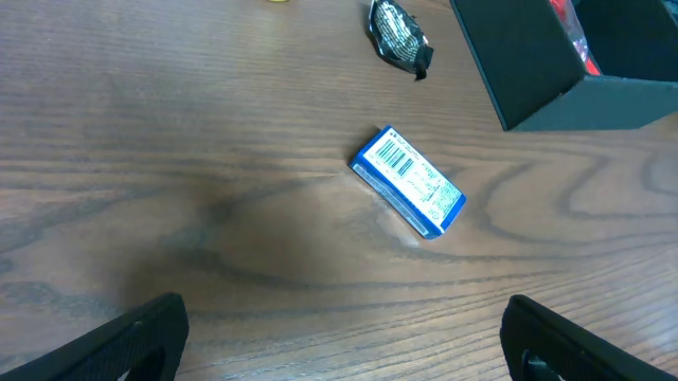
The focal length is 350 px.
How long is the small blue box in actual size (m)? 0.075
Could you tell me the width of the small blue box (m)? 0.039
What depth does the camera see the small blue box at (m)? 0.227
